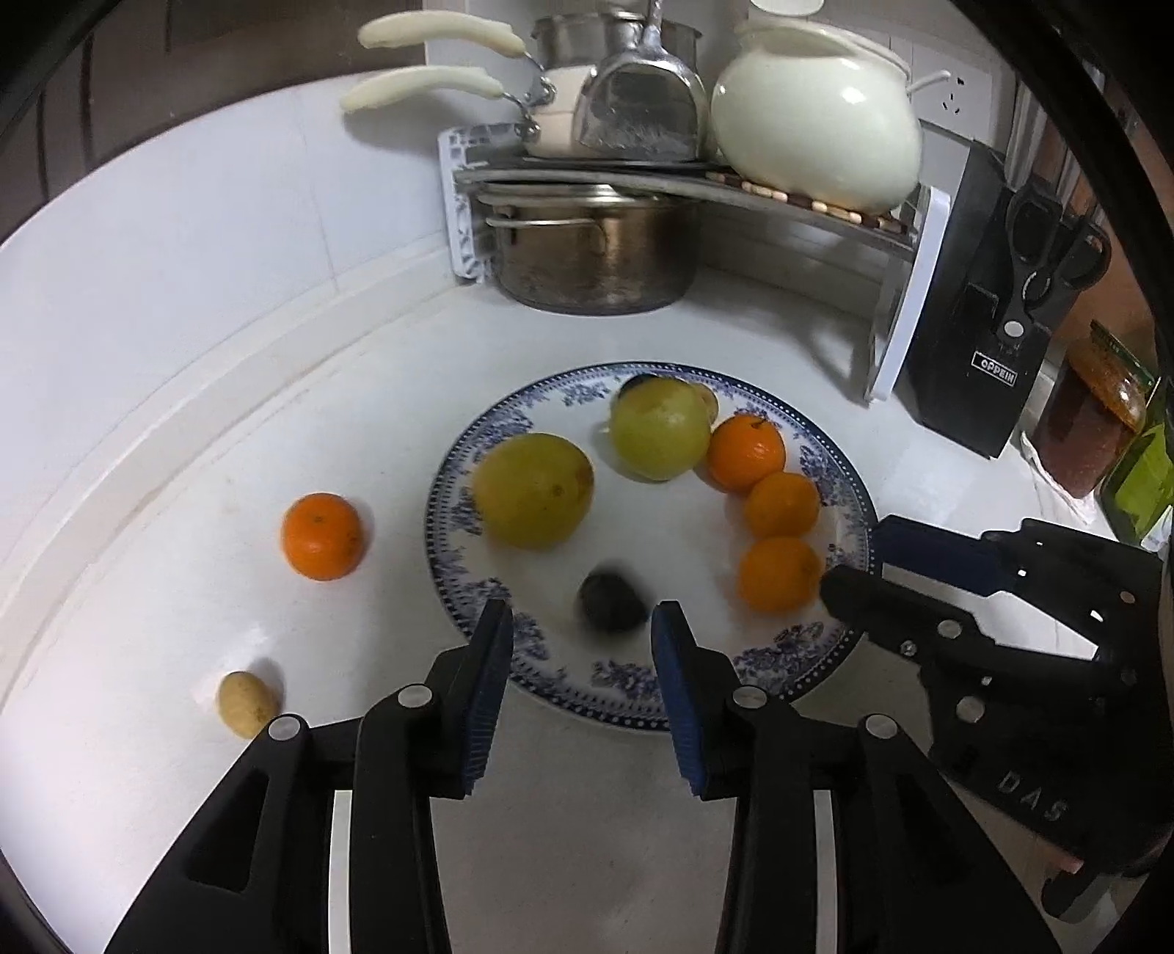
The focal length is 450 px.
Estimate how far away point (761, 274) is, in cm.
42.8
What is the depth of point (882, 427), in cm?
26.2
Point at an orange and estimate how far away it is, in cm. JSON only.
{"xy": [320, 528], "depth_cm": 16.8}
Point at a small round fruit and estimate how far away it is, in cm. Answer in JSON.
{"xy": [536, 481], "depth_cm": 16.7}
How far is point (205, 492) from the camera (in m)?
0.22
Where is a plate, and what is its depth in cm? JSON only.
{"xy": [679, 534], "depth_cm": 20.1}
